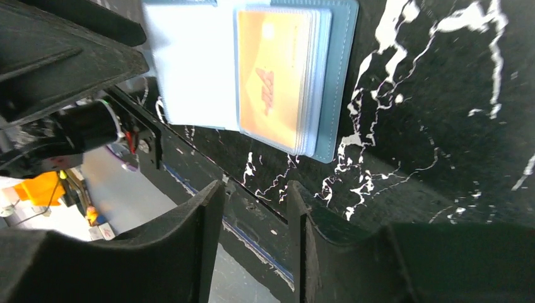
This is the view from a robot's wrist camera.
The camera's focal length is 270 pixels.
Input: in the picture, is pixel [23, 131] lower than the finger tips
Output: no
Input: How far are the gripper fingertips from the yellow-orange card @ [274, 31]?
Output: 96 millimeters
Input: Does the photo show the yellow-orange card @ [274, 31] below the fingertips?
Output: no
